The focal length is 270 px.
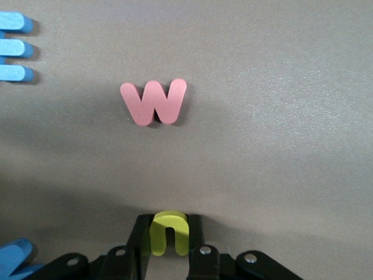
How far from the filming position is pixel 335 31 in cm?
14.5

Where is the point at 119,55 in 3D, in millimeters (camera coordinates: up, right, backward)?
(48, -38, -149)

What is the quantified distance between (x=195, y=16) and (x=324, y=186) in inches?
4.81

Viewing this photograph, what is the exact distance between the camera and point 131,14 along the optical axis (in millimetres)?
146

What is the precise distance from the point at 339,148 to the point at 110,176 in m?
0.13

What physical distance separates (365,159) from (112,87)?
0.15 meters

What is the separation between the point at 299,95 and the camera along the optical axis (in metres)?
0.15

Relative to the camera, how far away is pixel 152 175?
6.14 inches

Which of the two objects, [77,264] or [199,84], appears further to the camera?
[199,84]

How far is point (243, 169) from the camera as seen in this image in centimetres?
15.4

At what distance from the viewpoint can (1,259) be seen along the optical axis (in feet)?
0.51

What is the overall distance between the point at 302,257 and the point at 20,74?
0.636 feet

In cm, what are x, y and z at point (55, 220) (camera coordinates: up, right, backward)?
(-4.9, -7.9, -16.0)

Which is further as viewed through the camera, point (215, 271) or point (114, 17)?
point (114, 17)

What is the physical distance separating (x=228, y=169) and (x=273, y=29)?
0.274 ft

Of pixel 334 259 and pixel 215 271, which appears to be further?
pixel 334 259

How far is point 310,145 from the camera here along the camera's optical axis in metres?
0.15

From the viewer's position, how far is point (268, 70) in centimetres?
14.8

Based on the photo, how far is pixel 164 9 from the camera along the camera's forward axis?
0.14 m

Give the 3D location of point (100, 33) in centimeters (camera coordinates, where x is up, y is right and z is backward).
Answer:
(6.0, -4.8, -14.8)

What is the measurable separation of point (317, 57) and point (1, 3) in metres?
0.18
